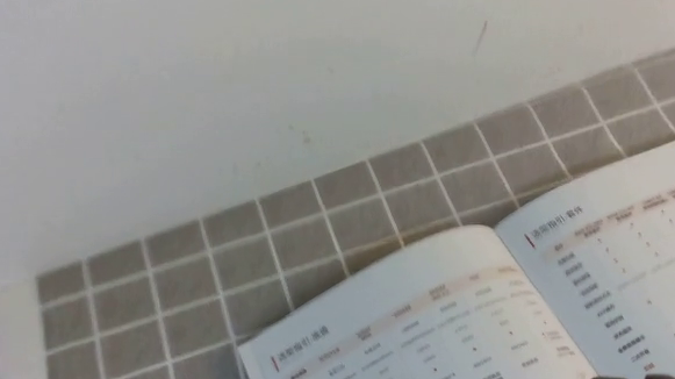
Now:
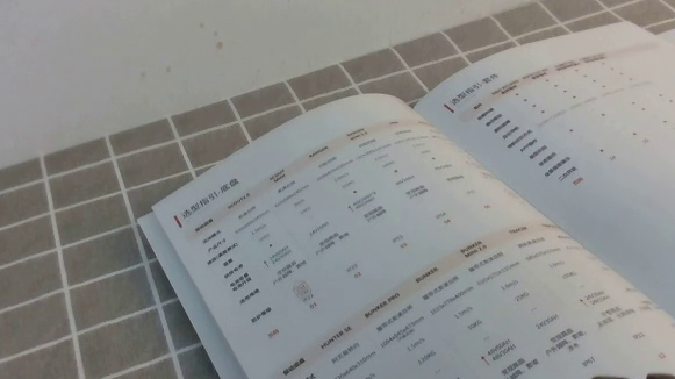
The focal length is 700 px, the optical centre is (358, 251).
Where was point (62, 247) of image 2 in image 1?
[171, 360]
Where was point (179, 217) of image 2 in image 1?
[276, 359]
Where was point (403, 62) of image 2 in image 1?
[487, 147]
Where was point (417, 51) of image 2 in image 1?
[502, 132]
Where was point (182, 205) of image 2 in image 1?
[278, 345]
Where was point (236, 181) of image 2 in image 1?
[326, 330]
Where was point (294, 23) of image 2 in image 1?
[385, 120]
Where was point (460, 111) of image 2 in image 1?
[541, 248]
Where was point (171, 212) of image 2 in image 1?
[268, 351]
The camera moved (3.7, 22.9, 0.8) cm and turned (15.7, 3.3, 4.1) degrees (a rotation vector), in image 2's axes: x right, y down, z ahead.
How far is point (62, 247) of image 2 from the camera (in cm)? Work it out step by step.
In image 1: (171, 360)
Lens distortion: small
With the camera's turn undone = (171, 360) rotated by (-15.7, -3.3, -4.1) degrees = (124, 592)
Parallax in y = 592 - 247 = 345 px
Pixels from centre = 592 - 251 = 341 px
Depth = (focal length · move down - pixels from centre · move ahead) / parallax = (700 · 22.9 - 341 · 0.8) / 345 = (16030 - 272.8) / 345 = 15757.2 / 345 = 45.7 cm
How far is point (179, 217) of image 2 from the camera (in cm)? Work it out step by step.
In image 1: (276, 359)
Lens distortion: small
With the camera's turn undone = (276, 359) rotated by (-15.7, -3.3, -4.1) degrees = (242, 579)
Parallax in y = 579 - 217 = 362 px
Pixels from centre = 579 - 251 = 328 px
Depth = (focal length · move down - pixels from centre · move ahead) / parallax = (700 · 22.9 - 328 · 0.8) / 362 = (16030 - 262.4) / 362 = 15767.6 / 362 = 43.6 cm
